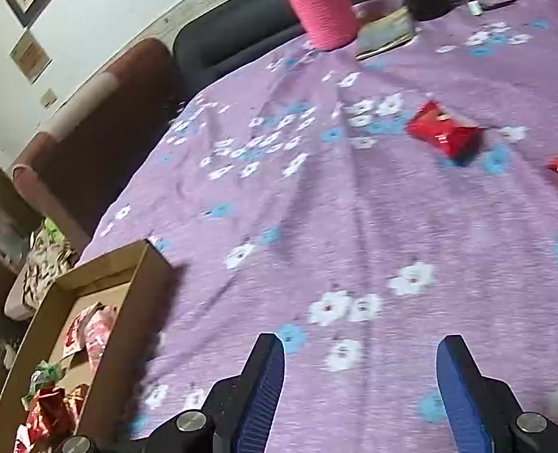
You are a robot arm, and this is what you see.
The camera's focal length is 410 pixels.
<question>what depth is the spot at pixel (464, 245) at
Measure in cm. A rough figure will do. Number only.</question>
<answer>20</answer>
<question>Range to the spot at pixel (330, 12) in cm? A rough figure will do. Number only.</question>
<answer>52</answer>
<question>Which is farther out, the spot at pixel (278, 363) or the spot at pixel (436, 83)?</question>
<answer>spot at pixel (436, 83)</answer>
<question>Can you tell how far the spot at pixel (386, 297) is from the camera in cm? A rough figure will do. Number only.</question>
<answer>21</answer>
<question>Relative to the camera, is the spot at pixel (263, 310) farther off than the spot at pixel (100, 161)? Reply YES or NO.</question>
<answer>NO</answer>
